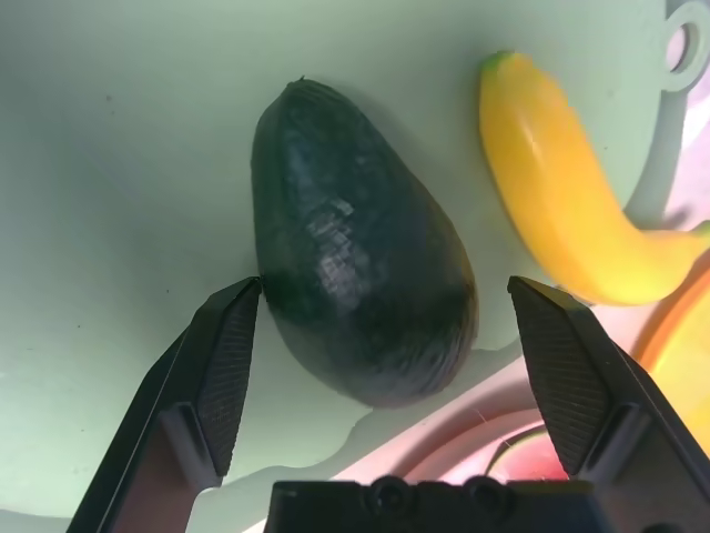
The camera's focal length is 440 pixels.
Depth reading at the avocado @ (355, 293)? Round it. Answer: Somewhere near 4 inches.
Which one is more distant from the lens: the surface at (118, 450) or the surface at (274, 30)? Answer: The surface at (274, 30) is more distant.
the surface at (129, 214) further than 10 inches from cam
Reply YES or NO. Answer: NO
